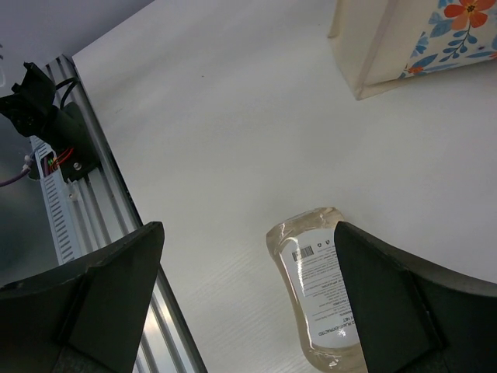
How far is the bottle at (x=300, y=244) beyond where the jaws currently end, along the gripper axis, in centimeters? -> 8.1cm
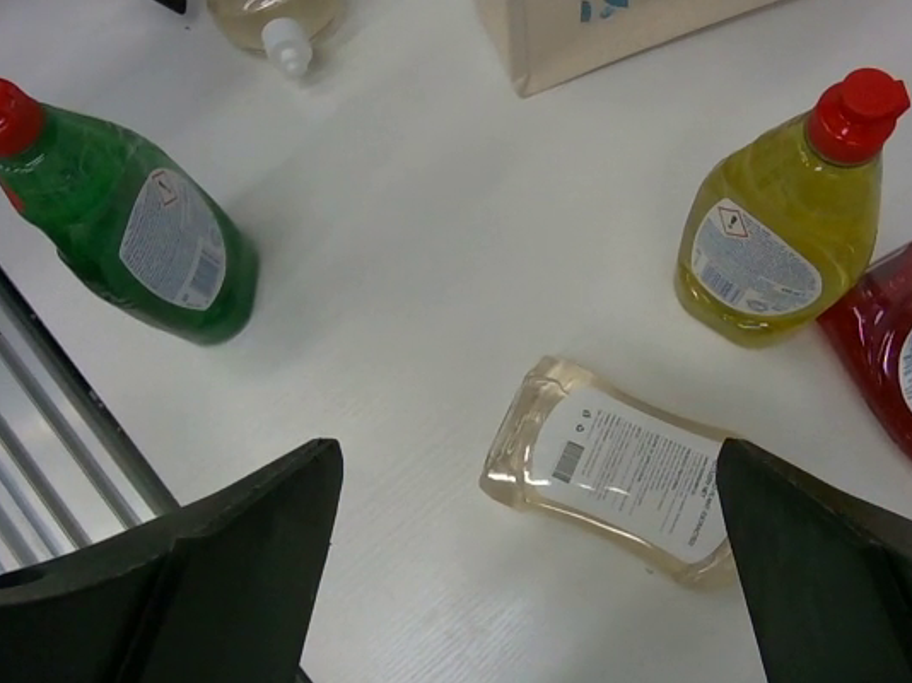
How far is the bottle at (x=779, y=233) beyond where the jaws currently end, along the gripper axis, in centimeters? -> 16.7cm
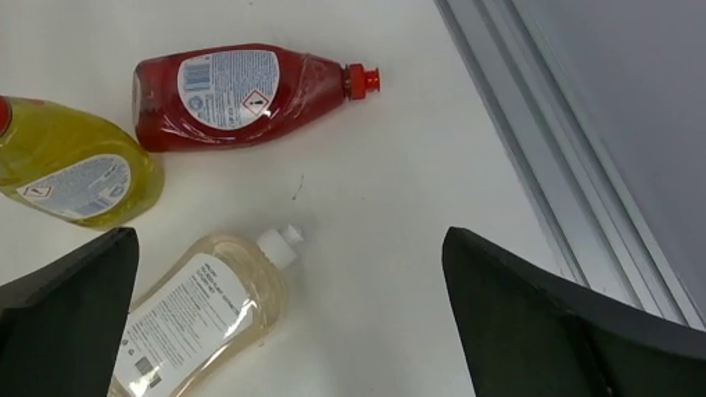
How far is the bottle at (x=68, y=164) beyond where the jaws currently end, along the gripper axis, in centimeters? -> 15.7cm
